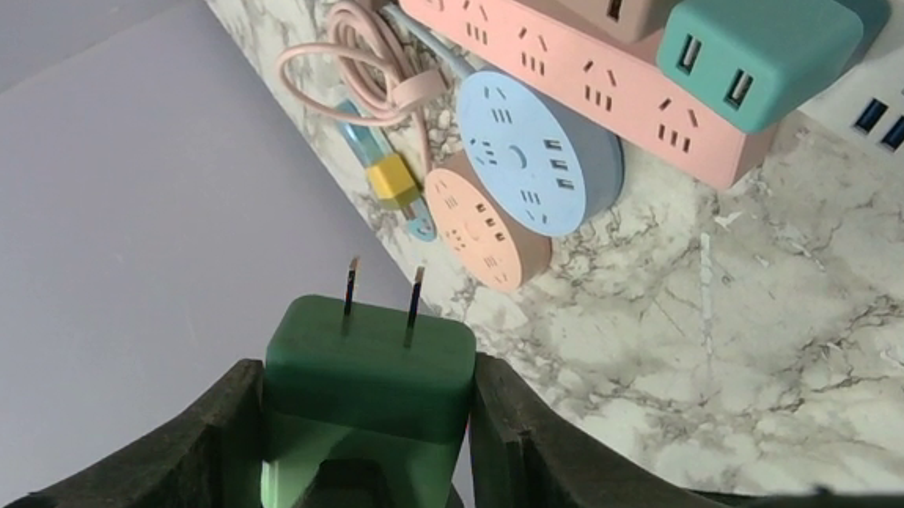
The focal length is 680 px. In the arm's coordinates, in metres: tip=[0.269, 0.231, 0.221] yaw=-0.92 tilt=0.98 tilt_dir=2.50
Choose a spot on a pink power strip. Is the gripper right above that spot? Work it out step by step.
Pink power strip: pixel (582, 63)
Spot straight below the gripper: (772, 103)
Gap right in the picture: about -0.093 m
Gap up in the picture: about -0.086 m (measured parallel to the ground, though from here the point appears above the landing spot)
Picture right, in the arm's axes = (cos(yaw), sin(yaw)) = (cos(-0.92), sin(-0.92)) = (0.606, -0.796)
Picture up, in the arm's axes = (-sin(yaw), cos(yaw)) = (0.796, 0.606)
Move = gap right * picture right + gap up * picture up = -0.093 * (0.606, -0.796) + (-0.086) * (0.796, 0.606) = (-0.125, 0.022) m
Target = tip + move = (0.269, 0.231) + (-0.125, 0.022) = (0.144, 0.253) m
Length of the move = sqrt((-0.125)^2 + 0.022^2) = 0.127 m
Lined up (within 0.02 m)? 0.127 >= 0.02, so no
